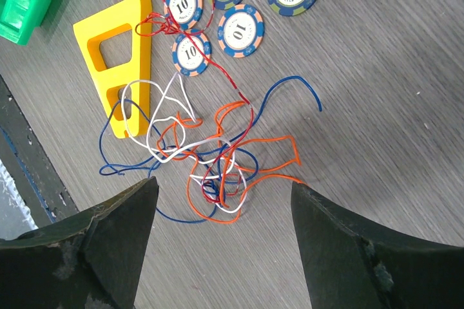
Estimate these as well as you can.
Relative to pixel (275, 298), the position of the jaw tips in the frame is higher.
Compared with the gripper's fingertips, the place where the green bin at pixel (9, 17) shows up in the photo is higher.
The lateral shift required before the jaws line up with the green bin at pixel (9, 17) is 231 millimetres to the left.
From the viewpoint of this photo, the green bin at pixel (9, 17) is 294 millimetres away.
